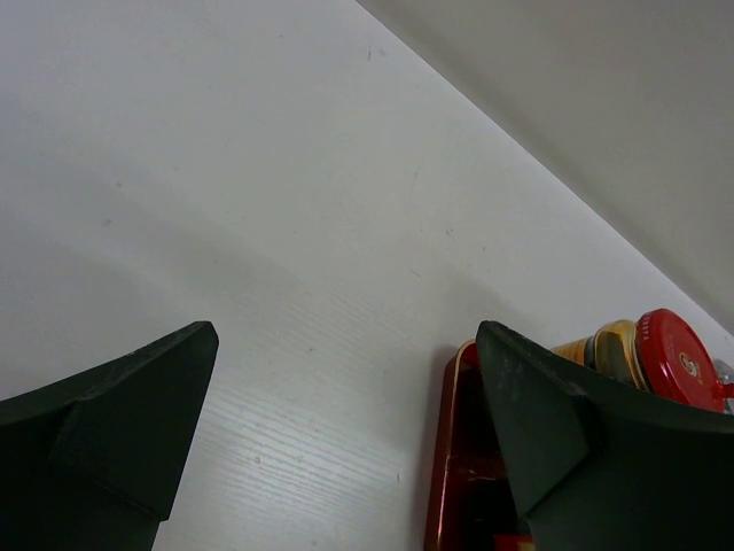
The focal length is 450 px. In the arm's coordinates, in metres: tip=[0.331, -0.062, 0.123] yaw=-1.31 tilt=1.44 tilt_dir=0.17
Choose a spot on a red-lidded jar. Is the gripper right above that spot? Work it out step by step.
Red-lidded jar: pixel (656, 355)
Where the gripper would land: (226, 403)
Offset right in the image ≈ 0.164 m
Offset up in the image ≈ 0.018 m
Image right, in the arm's axes = (cos(yaw), sin(yaw)) = (cos(-1.31), sin(-1.31)) = (0.258, -0.966)
Image up, in the arm's axes = (-sin(yaw), cos(yaw)) = (0.966, 0.258)
Move = offset right × image right + offset up × image up = 0.164 × (0.258, -0.966) + 0.018 × (0.966, 0.258) = (0.060, -0.154) m
New position = tip + move = (0.331, -0.062) + (0.060, -0.154) = (0.391, -0.216) m
Length of the move = √(0.060² + (-0.154)²) = 0.165 m
Lined up (within 0.02 m)? 0.165 ≥ 0.02, so no
